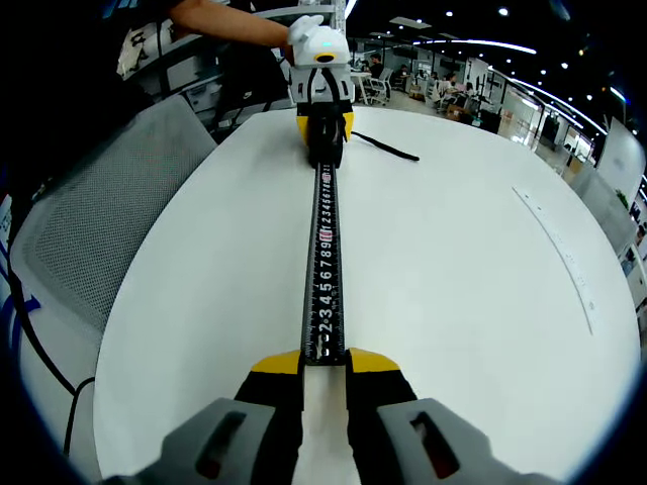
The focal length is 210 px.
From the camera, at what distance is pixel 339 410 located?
0.105 meters

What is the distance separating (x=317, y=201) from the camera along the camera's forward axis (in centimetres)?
21.1

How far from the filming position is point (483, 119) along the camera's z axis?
2.842 metres

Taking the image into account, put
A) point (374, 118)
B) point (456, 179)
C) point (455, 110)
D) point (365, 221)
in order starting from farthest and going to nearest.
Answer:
1. point (455, 110)
2. point (374, 118)
3. point (456, 179)
4. point (365, 221)

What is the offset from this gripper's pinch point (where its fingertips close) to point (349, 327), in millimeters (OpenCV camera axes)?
(12, -7, 16)

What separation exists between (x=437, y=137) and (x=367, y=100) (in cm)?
409.6

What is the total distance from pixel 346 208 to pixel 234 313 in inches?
5.97

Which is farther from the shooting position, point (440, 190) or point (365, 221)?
point (440, 190)

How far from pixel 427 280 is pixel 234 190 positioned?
249mm

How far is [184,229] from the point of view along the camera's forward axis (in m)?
0.211

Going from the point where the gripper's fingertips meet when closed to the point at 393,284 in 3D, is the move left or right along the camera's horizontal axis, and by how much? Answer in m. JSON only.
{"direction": "right", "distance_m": 0.050}

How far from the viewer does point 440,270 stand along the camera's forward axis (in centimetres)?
17.1

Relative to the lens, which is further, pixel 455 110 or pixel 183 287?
pixel 455 110

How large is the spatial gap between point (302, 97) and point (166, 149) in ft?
0.805

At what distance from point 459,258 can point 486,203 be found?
140mm

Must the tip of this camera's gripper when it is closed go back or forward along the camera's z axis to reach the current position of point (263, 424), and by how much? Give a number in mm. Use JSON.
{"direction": "back", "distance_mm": 78}

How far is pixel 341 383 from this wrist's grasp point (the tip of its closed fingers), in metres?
0.025

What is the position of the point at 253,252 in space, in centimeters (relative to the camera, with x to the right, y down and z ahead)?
(-6.7, 0.2, 18.8)

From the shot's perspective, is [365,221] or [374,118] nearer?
[365,221]

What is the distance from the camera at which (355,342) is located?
0.442ft

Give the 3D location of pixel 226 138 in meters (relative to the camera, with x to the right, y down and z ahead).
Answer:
(-0.230, -0.255, 0.407)

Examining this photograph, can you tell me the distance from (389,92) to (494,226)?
4.846 metres

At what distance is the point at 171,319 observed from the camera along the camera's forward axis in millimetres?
141

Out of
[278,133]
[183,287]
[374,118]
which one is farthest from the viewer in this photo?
[374,118]

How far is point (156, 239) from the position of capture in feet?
0.664

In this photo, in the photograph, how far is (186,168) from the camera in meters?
0.311

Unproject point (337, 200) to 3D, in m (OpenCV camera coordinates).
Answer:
(0.011, -0.050, 0.213)
